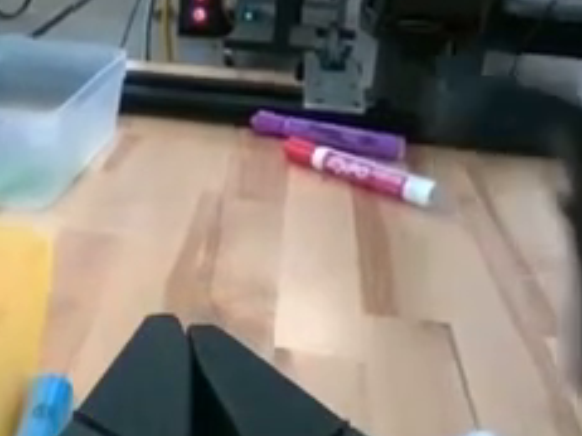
How far off is pixel (91, 379) from whoever took this picture? I need it in metres. A rough figure will do. Number only.
=> 0.35
Is pixel (167, 102) farther from the camera than pixel (452, 270), or is it the other way around?
=> pixel (167, 102)
closest to cam between pixel (44, 182) and pixel (18, 61)?
=> pixel (44, 182)
Find the distance between pixel (260, 384) and the camera. I need it in metres. A rough figure will do. Number only.
=> 0.09
